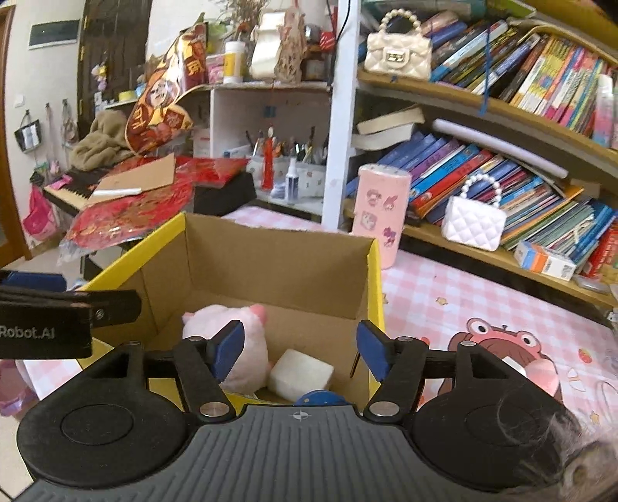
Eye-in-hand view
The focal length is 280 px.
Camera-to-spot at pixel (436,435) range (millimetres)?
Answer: 45 millimeters.
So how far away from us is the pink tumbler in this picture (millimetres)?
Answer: 424 millimeters.
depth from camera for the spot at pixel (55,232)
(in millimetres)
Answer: 1722 millimeters.
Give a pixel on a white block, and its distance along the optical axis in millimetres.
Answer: (301,374), 246 millimeters
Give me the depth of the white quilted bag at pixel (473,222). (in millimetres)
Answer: 465 millimeters.
